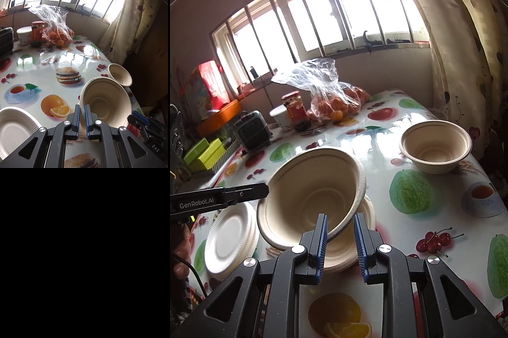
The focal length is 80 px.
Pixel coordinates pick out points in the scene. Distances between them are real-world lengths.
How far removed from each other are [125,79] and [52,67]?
0.33 meters

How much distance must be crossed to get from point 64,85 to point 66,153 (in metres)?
0.20

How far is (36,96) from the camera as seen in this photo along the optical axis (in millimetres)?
194

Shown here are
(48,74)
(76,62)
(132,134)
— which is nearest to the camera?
(132,134)

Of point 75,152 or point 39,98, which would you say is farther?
point 39,98

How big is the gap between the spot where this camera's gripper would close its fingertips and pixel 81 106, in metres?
0.007

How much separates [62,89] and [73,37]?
46.7 cm

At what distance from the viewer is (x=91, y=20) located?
52.9 centimetres

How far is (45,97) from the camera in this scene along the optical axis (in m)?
0.20

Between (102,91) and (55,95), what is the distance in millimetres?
131

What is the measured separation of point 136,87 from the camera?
0.86m

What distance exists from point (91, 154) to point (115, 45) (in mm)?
649

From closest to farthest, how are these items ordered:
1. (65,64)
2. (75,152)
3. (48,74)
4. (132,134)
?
1. (132,134)
2. (75,152)
3. (48,74)
4. (65,64)

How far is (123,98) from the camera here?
176mm

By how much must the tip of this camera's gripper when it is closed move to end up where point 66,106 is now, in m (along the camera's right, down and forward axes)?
(-0.045, 0.024, 0.080)

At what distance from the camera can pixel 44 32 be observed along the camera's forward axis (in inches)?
13.61

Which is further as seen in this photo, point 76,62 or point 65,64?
point 76,62

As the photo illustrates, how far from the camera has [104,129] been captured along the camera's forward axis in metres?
0.07

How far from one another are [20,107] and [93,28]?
77.3 cm

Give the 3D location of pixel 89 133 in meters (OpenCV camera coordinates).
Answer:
(0.006, 0.049, 0.067)

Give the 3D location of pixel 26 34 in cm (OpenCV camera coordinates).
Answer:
(-28.3, -25.0, 25.7)

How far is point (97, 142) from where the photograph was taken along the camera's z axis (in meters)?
0.17

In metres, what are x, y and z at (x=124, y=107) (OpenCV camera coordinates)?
(0.098, 0.056, 0.171)

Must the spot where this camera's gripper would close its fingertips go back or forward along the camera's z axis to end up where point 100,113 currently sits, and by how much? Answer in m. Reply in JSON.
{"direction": "forward", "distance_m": 0.053}

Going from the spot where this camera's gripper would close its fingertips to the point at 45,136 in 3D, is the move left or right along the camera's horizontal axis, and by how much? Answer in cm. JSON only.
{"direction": "left", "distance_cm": 3.2}

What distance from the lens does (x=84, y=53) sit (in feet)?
1.36

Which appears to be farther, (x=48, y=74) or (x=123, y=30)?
(x=123, y=30)
